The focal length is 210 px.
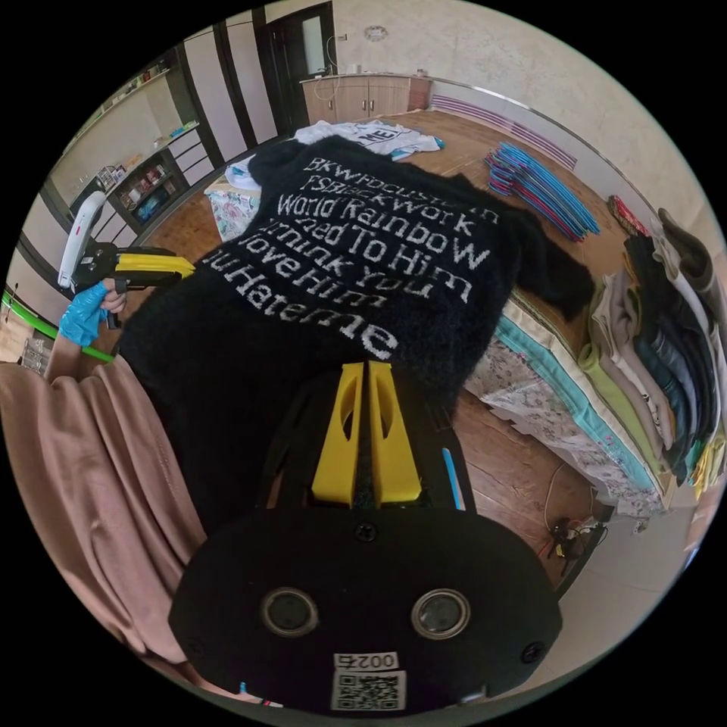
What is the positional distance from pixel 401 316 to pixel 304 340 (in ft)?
0.399

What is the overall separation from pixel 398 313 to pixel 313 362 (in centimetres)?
12.2

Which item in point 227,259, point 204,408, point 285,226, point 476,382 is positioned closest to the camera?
point 204,408

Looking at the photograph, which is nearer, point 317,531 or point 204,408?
point 317,531

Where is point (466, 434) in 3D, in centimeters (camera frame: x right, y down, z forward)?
(47.2, 31.6, 88.3)

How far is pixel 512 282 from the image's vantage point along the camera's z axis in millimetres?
306

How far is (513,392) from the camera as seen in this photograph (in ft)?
1.596

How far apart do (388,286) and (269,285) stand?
18.7 cm

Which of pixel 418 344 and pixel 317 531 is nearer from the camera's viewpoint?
pixel 317 531

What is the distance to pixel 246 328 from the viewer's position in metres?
0.249

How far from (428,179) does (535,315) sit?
0.445 meters

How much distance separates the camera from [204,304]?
9.54 inches

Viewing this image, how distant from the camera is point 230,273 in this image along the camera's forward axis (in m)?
0.277

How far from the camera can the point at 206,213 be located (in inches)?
60.09

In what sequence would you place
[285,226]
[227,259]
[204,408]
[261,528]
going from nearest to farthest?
1. [261,528]
2. [204,408]
3. [227,259]
4. [285,226]

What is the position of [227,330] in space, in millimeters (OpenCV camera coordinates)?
(-179, -46, 240)

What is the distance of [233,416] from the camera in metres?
0.191

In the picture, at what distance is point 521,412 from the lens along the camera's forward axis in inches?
21.97

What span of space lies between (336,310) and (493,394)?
1.736 ft

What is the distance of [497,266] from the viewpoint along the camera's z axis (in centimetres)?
31.1

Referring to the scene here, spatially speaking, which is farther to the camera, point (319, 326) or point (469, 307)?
point (469, 307)

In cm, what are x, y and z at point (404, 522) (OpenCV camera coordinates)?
(1.1, 4.1, 4.6)

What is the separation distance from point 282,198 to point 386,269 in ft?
1.223
